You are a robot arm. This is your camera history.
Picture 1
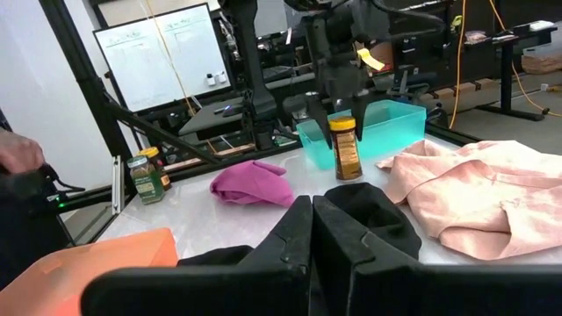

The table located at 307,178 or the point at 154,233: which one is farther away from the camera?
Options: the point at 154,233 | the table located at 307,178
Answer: the table located at 307,178
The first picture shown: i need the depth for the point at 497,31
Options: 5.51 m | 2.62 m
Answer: 2.62 m
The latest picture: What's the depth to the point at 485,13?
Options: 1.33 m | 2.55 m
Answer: 2.55 m
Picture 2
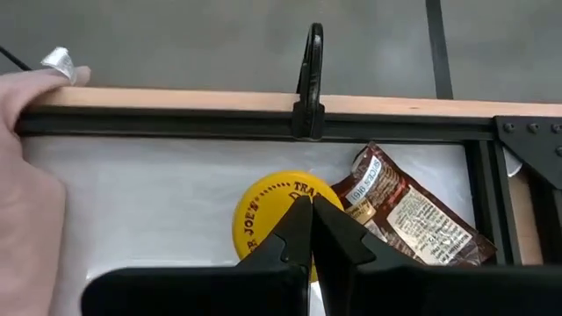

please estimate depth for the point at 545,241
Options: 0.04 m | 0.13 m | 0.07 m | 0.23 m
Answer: 0.23 m
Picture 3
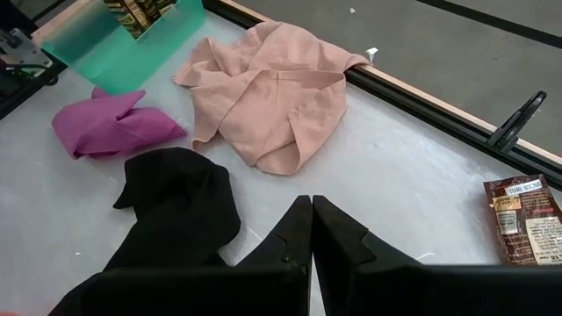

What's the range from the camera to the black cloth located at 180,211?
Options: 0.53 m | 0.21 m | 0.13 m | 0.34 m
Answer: 0.34 m
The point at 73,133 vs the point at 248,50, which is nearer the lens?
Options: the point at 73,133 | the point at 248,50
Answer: the point at 73,133
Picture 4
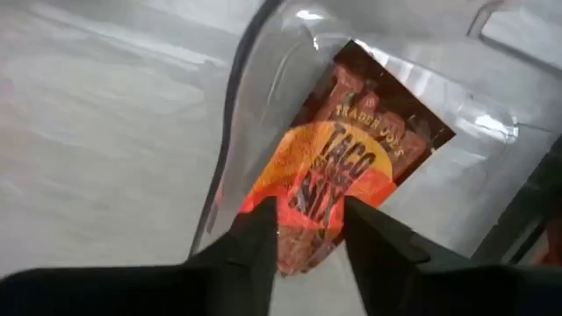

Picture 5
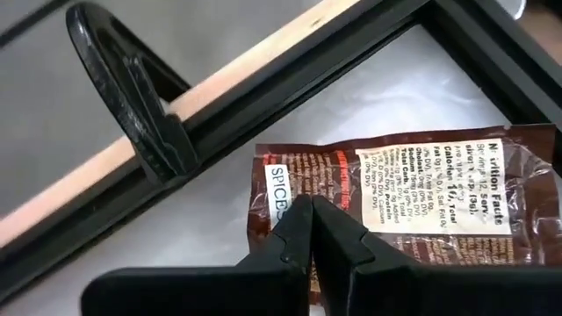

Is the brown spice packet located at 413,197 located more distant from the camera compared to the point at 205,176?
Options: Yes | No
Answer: No
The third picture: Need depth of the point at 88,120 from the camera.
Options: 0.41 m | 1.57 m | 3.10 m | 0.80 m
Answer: 0.41 m
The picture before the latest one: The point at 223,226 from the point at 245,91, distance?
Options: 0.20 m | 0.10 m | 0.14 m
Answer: 0.10 m
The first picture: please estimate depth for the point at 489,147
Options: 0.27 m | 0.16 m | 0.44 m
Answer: 0.44 m
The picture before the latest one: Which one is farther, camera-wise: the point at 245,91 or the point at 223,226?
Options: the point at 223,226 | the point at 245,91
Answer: the point at 223,226
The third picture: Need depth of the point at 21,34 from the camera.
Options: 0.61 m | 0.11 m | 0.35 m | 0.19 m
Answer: 0.61 m
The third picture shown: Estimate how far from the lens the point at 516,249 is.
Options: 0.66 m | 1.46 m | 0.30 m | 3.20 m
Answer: 0.30 m
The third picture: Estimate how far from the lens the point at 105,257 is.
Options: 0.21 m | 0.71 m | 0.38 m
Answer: 0.38 m
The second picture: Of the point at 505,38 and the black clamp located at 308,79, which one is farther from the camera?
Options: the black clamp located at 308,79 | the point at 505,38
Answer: the point at 505,38
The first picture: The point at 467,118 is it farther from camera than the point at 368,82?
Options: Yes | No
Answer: Yes
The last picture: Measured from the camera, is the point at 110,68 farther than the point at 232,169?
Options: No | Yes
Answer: No
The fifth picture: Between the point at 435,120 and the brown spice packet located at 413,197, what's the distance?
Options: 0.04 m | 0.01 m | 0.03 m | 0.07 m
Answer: 0.04 m
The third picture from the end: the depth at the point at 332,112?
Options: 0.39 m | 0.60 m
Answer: 0.39 m
